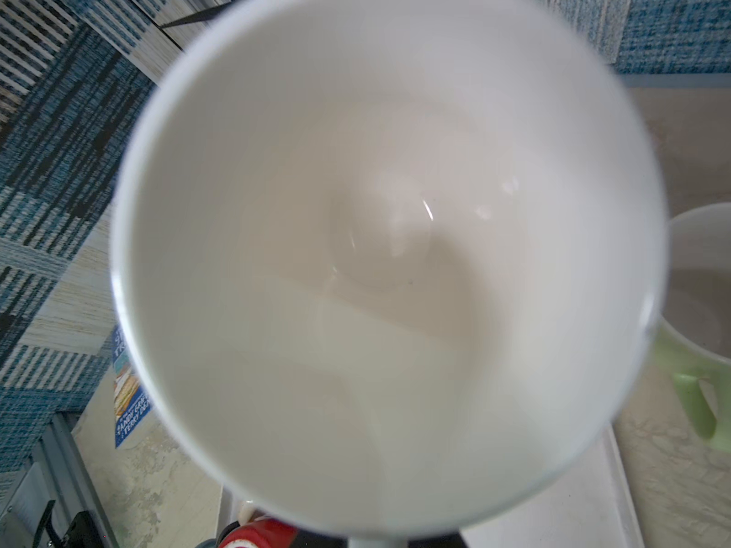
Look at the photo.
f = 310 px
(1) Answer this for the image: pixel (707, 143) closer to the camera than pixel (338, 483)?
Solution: No.
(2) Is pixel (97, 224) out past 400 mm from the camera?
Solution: Yes.
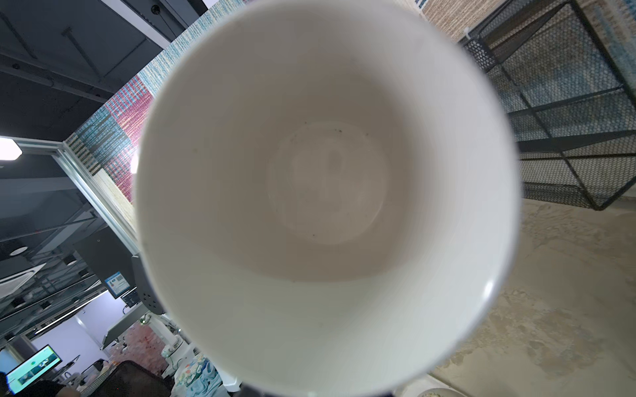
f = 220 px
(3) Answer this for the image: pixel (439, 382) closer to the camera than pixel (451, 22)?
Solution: Yes.
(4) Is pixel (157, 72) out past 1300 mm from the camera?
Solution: No.
